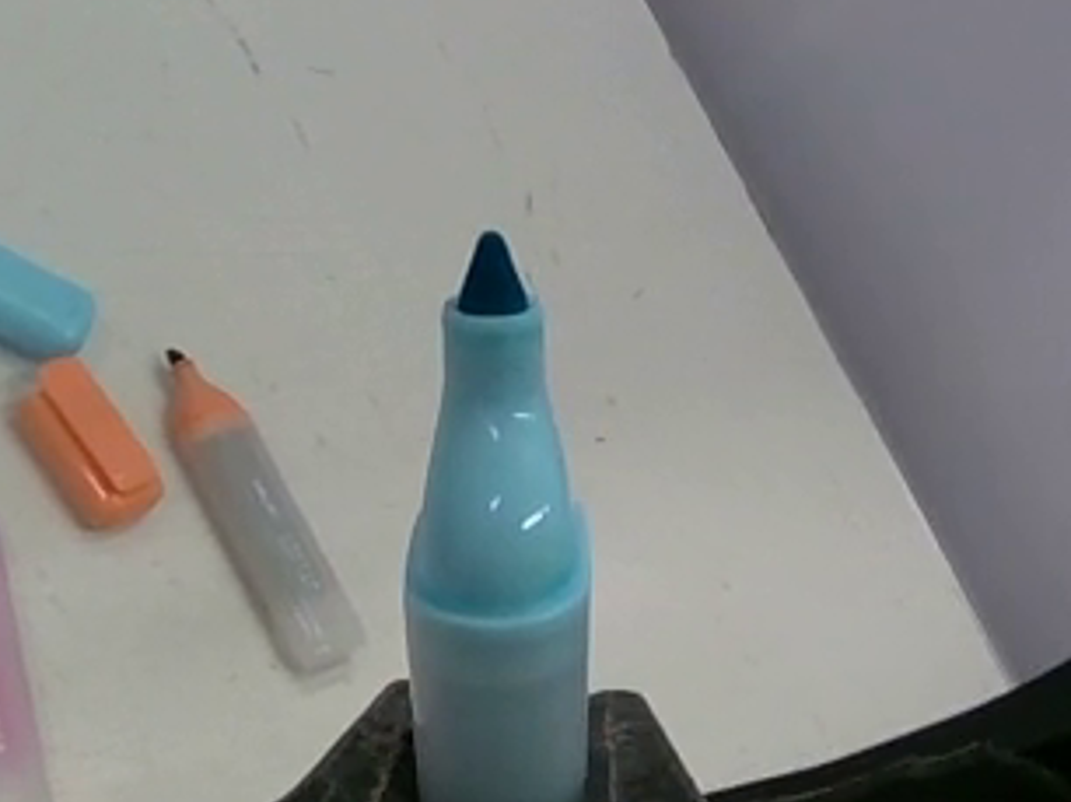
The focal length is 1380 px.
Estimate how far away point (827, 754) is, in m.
0.53
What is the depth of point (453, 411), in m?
0.10
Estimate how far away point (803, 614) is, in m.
0.56
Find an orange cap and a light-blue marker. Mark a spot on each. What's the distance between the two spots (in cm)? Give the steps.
Orange cap: pixel (71, 422), depth: about 36.0 cm
Light-blue marker: pixel (498, 551), depth: about 10.0 cm
Gap across the image: about 13.1 cm
Depth gap = 36.0 - 10.0 = 26.0 cm
Straight-line distance = sqrt(gap across the image^2 + depth gap^2) = sqrt(13.1^2 + 26.0^2) = 29.1 cm
